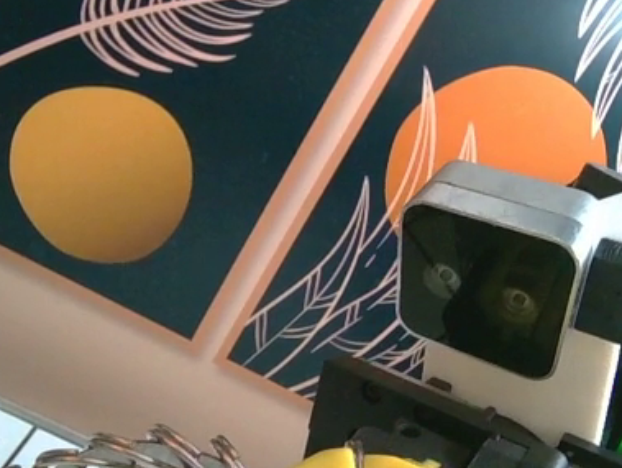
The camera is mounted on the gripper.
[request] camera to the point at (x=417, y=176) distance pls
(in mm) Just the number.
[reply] 649
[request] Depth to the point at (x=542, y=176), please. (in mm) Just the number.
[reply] 647
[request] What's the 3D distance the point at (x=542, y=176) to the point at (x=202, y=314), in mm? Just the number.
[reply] 379
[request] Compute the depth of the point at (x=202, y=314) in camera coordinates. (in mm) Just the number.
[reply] 690
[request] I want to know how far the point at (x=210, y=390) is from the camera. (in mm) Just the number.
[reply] 706
